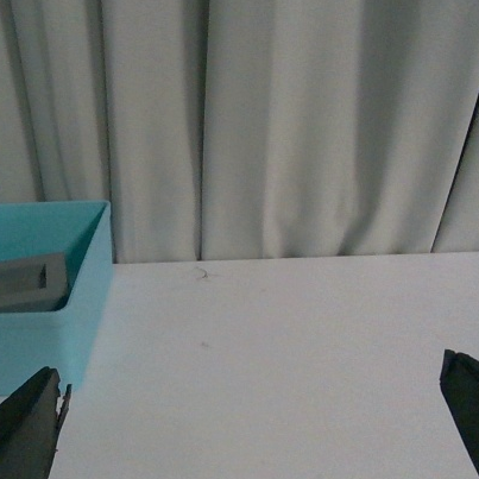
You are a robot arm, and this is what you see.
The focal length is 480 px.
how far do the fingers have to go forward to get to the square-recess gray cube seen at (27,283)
0.329 m
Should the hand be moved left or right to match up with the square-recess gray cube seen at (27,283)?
left
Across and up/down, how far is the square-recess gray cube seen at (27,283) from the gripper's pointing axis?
0.176 m to the left and 0.187 m down
